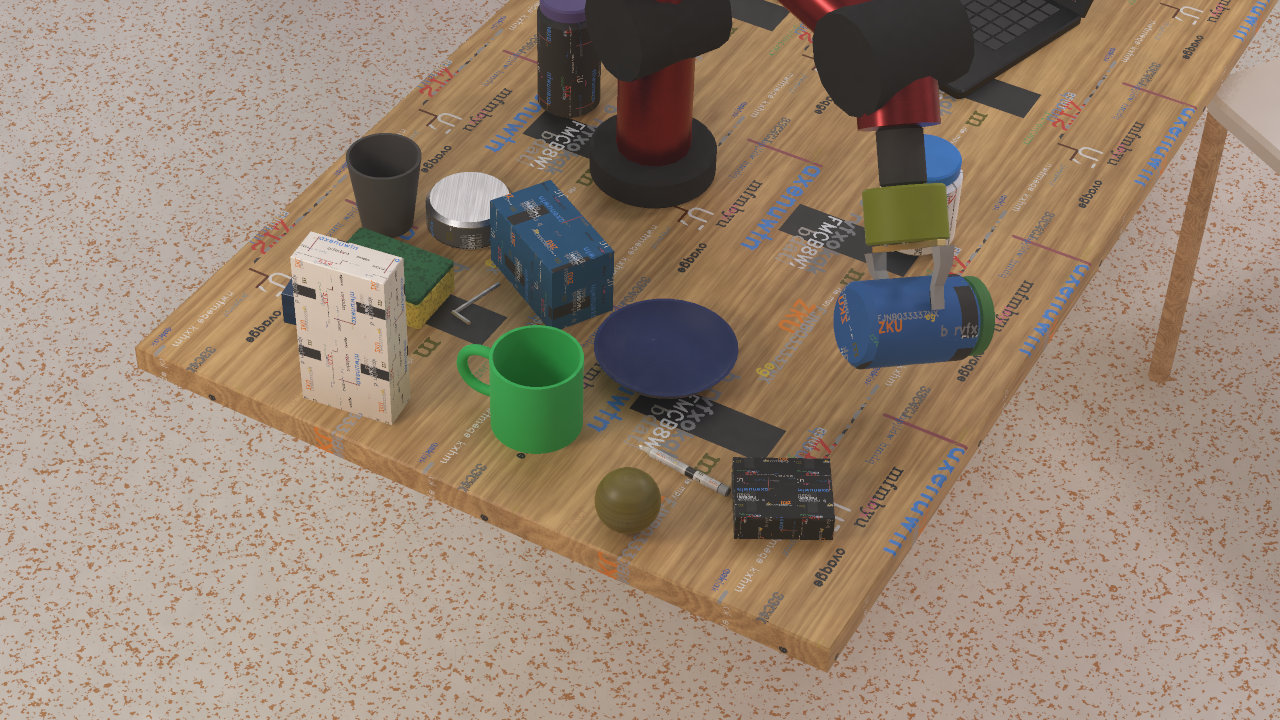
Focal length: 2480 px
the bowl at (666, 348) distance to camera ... 2.29 m.
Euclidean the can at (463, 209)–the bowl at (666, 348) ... 0.25 m.
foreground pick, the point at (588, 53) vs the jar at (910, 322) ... The jar at (910, 322).
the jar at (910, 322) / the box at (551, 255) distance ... 0.35 m.
